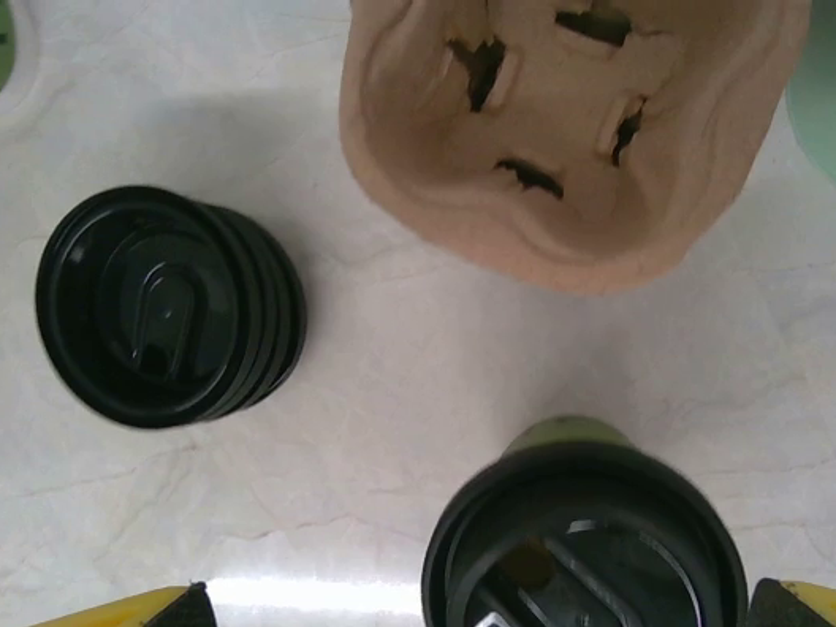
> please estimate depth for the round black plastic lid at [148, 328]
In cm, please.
24.5
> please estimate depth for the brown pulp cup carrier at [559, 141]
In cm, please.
19.2
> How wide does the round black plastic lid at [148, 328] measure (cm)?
8.8
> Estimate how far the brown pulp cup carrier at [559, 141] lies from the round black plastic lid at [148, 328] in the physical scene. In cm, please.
17.2
